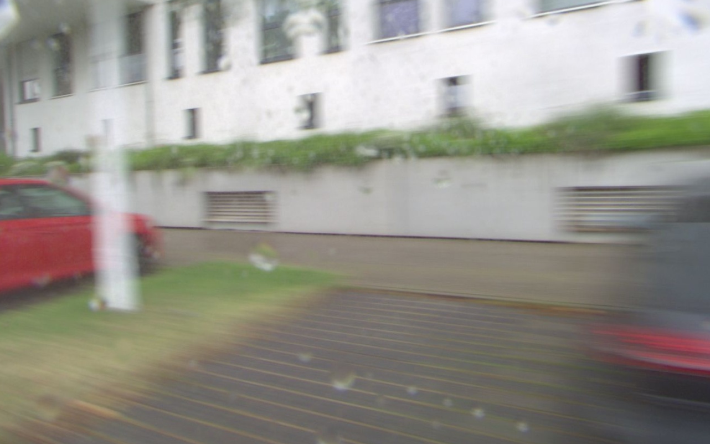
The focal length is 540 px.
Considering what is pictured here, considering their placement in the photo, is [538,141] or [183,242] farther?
[183,242]

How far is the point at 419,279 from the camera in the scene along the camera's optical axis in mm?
6725

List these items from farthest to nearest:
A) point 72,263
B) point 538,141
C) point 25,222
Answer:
point 538,141 → point 72,263 → point 25,222

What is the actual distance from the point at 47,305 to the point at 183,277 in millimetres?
1526

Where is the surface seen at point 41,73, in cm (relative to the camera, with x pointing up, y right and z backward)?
(540, -1190, -1961)

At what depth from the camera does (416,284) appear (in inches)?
257

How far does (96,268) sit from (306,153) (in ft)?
16.7

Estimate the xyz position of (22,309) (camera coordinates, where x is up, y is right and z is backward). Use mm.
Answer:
(-955, -3790, -5975)

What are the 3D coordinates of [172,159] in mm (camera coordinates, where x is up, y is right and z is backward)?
(1437, -4371, -12685)

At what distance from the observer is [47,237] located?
627 cm

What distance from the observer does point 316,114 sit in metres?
14.5

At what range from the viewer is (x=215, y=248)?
9.76 metres

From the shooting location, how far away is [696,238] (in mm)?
2032

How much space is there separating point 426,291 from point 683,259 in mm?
4143

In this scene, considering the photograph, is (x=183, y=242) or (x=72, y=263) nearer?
(x=72, y=263)

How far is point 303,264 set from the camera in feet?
26.0

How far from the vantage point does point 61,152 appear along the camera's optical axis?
15755 millimetres

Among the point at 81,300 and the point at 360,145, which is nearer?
the point at 81,300

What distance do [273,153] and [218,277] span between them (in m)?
5.27

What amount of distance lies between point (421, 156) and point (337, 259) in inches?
109

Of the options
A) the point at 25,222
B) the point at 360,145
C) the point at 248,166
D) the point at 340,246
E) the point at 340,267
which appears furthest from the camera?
the point at 248,166

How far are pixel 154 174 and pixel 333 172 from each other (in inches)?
200

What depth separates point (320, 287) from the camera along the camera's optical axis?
639 cm
